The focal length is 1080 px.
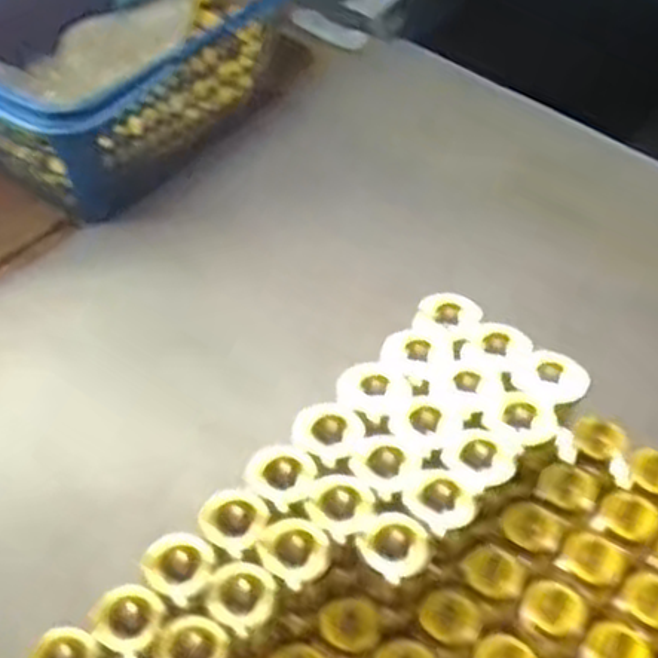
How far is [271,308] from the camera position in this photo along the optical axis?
0.676 meters

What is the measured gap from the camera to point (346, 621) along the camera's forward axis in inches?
19.28

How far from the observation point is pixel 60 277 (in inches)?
27.63

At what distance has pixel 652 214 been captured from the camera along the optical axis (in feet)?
2.354

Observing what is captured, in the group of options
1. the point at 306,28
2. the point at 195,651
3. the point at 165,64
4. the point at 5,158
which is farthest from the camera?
the point at 306,28

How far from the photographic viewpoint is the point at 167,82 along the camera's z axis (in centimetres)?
69.7

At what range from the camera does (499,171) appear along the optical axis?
76.8cm

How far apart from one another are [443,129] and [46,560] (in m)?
0.428

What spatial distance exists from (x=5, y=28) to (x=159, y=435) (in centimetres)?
34.1

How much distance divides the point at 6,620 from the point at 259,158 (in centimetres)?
37.1

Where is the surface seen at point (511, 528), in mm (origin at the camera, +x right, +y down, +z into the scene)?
(88, 96, 531)

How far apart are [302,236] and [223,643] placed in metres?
0.326

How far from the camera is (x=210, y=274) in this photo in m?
0.696

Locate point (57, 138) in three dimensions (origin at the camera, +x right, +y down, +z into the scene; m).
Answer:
(-0.171, -0.120, 0.672)

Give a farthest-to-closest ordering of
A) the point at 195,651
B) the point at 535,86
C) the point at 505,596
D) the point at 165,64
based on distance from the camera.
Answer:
the point at 535,86
the point at 165,64
the point at 505,596
the point at 195,651

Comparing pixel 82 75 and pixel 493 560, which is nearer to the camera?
pixel 493 560

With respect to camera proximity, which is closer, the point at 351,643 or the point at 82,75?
the point at 351,643

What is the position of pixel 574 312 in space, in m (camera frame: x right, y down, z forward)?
(0.148, -0.010, 0.663)

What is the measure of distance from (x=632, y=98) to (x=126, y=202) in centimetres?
97.5

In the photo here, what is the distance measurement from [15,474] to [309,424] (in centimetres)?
18.2

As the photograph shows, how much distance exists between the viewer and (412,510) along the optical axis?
505 mm

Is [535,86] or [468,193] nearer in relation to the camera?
[468,193]

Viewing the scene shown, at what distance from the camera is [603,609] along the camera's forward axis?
0.520 m
